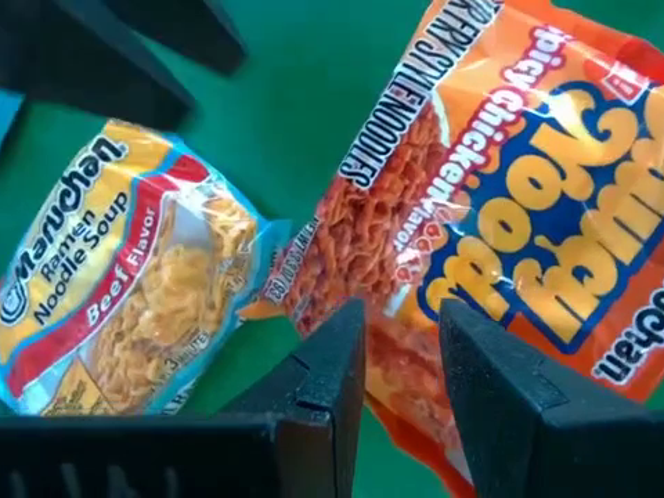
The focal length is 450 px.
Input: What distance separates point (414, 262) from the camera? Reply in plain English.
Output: The camera is separated from point (414, 262) by 13.4 cm.
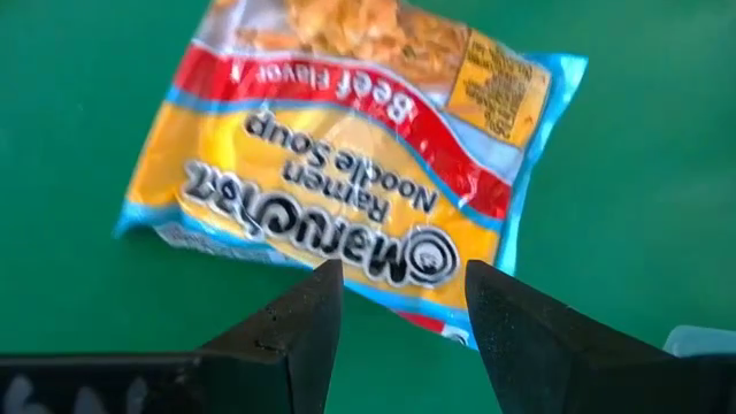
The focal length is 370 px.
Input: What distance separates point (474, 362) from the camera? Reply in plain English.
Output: The camera is separated from point (474, 362) by 16.9 cm.
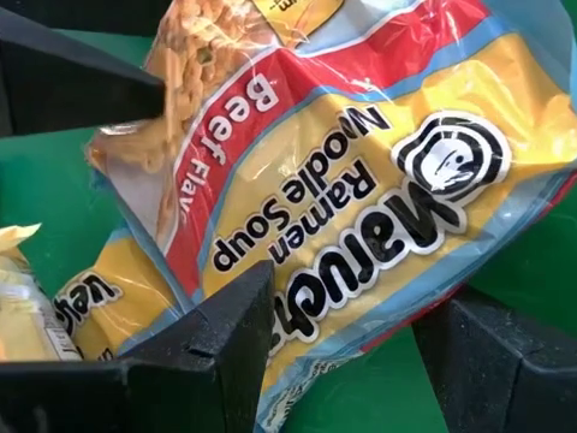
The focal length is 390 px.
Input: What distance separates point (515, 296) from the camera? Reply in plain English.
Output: The camera is separated from point (515, 296) by 11.0 cm.
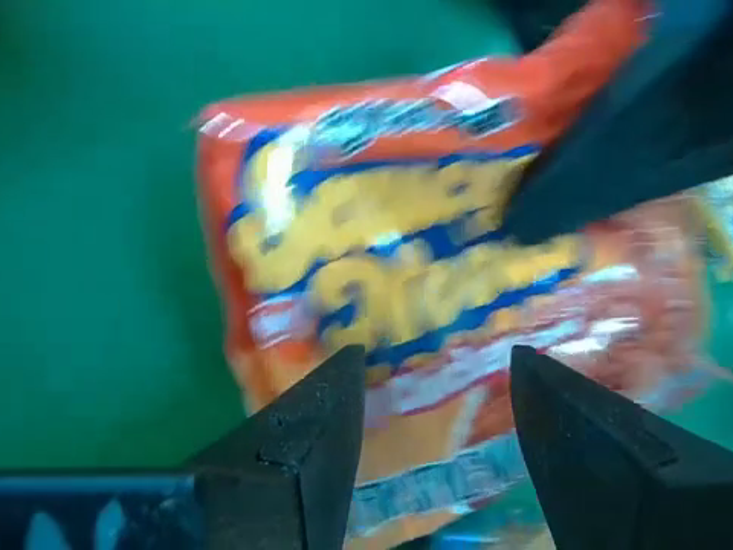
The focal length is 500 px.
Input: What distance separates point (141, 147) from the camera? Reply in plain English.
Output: The camera is separated from point (141, 147) by 13.0 cm.
